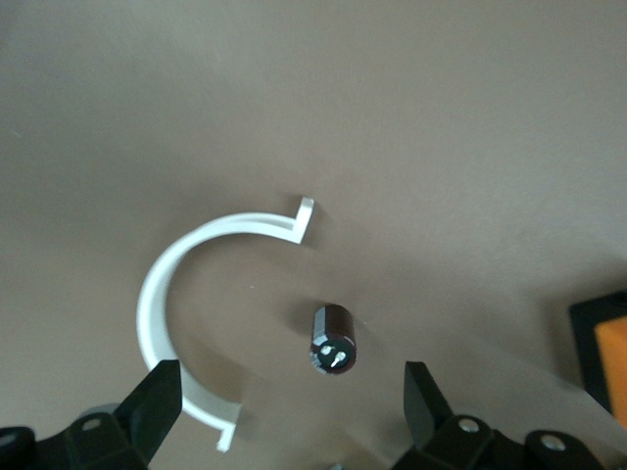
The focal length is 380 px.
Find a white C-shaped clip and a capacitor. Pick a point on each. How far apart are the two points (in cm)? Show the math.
White C-shaped clip: at (152, 313), depth ≈ 26.1 cm
Capacitor: at (332, 339), depth ≈ 22.7 cm
Gap across the image ≈ 12.3 cm
Depth gap = 26.1 - 22.7 = 3.4 cm
Straight-line distance = √(gap across the image² + depth gap²) = √(12.3² + 3.4²) = 12.8 cm
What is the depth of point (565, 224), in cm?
25.4
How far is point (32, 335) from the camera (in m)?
0.29
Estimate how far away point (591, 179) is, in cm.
24.7
